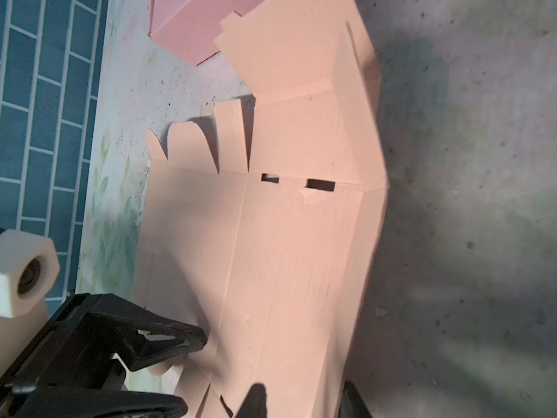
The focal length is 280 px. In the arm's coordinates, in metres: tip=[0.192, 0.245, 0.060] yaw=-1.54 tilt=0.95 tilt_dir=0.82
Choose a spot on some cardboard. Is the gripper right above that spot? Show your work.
Cardboard: pixel (262, 224)
Where the gripper would land: (367, 366)
Offset right in the picture ≈ -0.064 m
Offset up in the picture ≈ 0.068 m
Picture right, in the arm's axes = (cos(yaw), sin(yaw)) = (cos(-1.54), sin(-1.54)) = (0.031, -1.000)
Picture up, in the arm's axes = (-sin(yaw), cos(yaw)) = (1.000, 0.031)
Move = offset right * picture right + offset up * picture up = -0.064 * (0.031, -1.000) + 0.068 * (1.000, 0.031) = (0.066, 0.066) m
Goal = tip + move = (0.192, 0.245) + (0.066, 0.066) = (0.258, 0.311) m
Distance to move = sqrt(0.066^2 + 0.066^2) = 0.093 m
Lined up (within 0.02 m)? 0.093 >= 0.02, so no
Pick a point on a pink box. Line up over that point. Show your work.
Pink box: pixel (193, 1)
Where the gripper would land: (367, 366)
Offset right in the picture ≈ -0.093 m
Offset up in the picture ≈ 0.208 m
Picture right, in the arm's axes = (cos(yaw), sin(yaw)) = (cos(-1.54), sin(-1.54)) = (0.031, -1.000)
Picture up, in the arm's axes = (-sin(yaw), cos(yaw)) = (1.000, 0.031)
Move = offset right * picture right + offset up * picture up = -0.093 * (0.031, -1.000) + 0.208 * (1.000, 0.031) = (0.205, 0.099) m
Goal = tip + move = (0.192, 0.245) + (0.205, 0.099) = (0.397, 0.344) m
Distance to move = sqrt(0.205^2 + 0.099^2) = 0.228 m
Lined up to begin with (within 0.02 m)? 0.228 >= 0.02, so no
